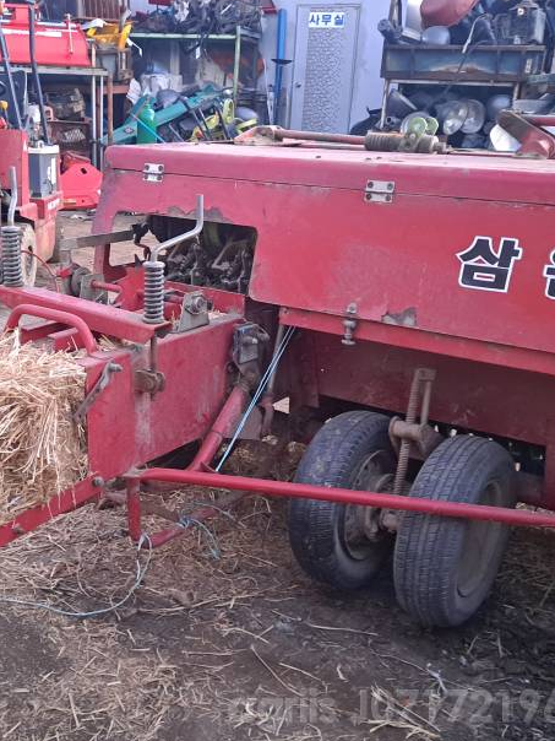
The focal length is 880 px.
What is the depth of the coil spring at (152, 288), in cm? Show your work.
Endpoints: (154, 260), (153, 324)
True span ≈ 15.3 cm
Span in the image = √((154 − 153)² + (324 − 260)²) = 64 px
Distance = focal length × true span / span in the image = 880 × 15.3 / 64 = 210.4 cm
